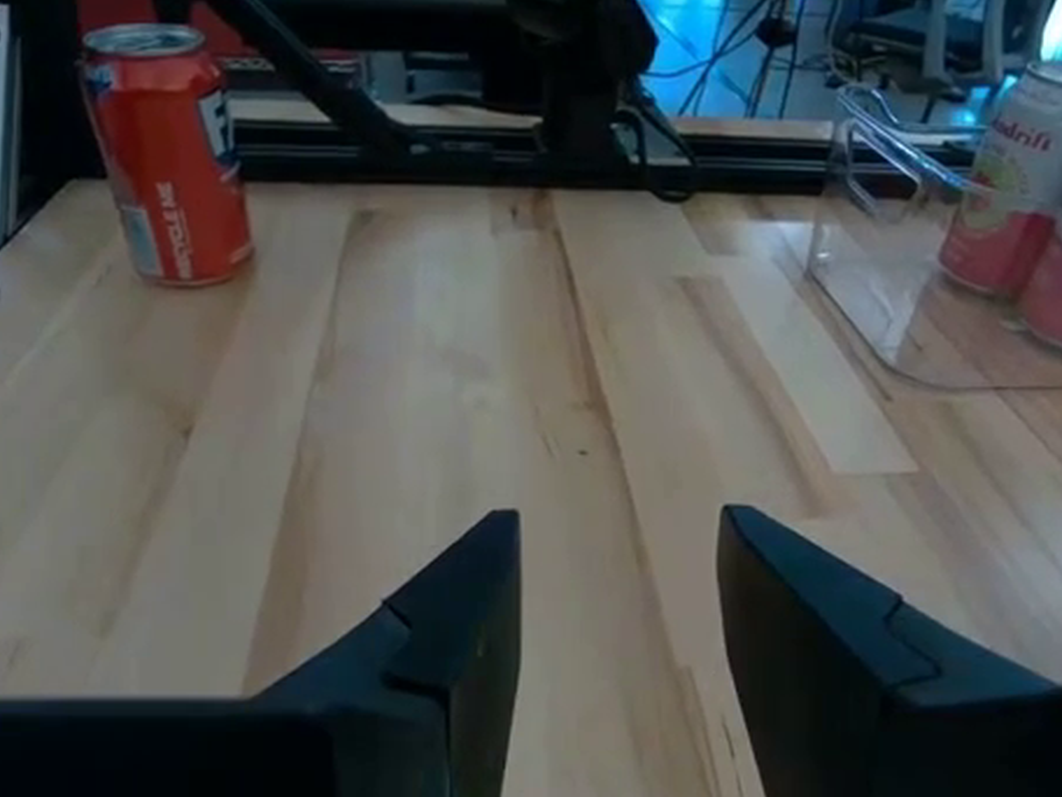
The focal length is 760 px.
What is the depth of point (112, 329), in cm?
38.8
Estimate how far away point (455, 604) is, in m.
0.075
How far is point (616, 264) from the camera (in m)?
0.474
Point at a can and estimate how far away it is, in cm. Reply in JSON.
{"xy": [154, 80], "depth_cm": 35.2}
